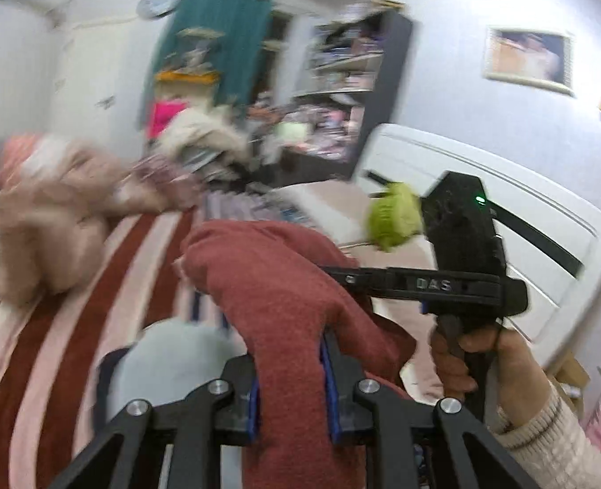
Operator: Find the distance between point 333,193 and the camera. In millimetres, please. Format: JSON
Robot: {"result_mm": 1487}
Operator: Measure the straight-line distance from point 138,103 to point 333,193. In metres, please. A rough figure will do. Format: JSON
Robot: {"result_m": 2.45}
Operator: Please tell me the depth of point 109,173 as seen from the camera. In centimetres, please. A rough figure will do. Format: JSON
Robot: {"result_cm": 78}
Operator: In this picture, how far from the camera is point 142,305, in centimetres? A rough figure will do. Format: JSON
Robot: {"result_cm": 55}
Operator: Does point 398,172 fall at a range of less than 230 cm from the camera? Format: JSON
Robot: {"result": true}
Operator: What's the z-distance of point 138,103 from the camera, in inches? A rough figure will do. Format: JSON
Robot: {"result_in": 89}
